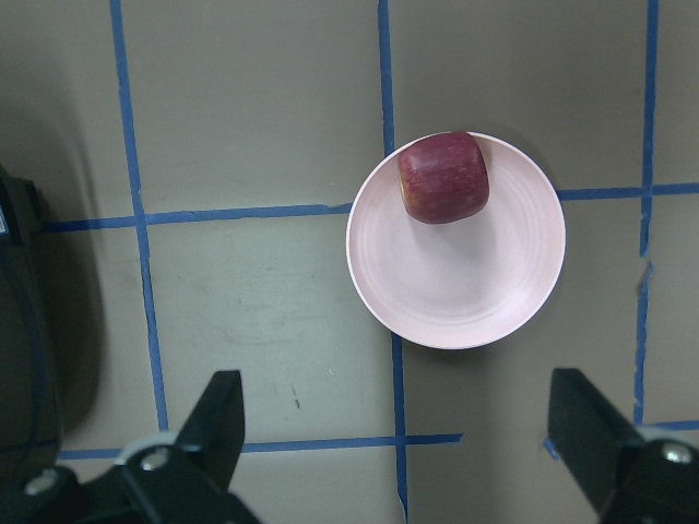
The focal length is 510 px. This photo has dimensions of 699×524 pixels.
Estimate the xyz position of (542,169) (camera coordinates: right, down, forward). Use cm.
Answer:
(17.6, -8.6, 47.3)

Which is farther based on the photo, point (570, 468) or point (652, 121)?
point (652, 121)

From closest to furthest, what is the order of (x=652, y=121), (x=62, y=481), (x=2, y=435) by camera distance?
(x=62, y=481) < (x=2, y=435) < (x=652, y=121)

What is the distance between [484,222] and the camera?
470 mm

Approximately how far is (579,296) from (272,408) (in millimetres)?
318

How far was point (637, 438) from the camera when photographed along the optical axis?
0.105 meters

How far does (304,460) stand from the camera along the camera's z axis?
1.639 feet

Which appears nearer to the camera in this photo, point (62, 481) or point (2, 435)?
point (62, 481)

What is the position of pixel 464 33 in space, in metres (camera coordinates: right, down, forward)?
(0.100, -0.207, 0.457)

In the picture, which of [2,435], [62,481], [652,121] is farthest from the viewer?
[652,121]

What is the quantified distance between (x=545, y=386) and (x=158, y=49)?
0.484 metres

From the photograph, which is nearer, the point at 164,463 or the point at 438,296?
the point at 164,463

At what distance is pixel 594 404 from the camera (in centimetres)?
11.8

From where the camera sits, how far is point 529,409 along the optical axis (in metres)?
0.495

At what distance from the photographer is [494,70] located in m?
0.461

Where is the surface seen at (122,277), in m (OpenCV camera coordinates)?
(-0.222, 0.016, 0.484)

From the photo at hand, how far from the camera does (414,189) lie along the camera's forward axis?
15.97 inches

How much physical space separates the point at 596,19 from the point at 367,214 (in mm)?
273

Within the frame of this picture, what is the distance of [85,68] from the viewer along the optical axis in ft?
1.515

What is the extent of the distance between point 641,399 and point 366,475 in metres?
0.281

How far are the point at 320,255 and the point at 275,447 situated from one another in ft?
0.639

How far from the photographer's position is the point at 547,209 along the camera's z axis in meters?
0.453

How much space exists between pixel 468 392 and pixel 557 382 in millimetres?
374
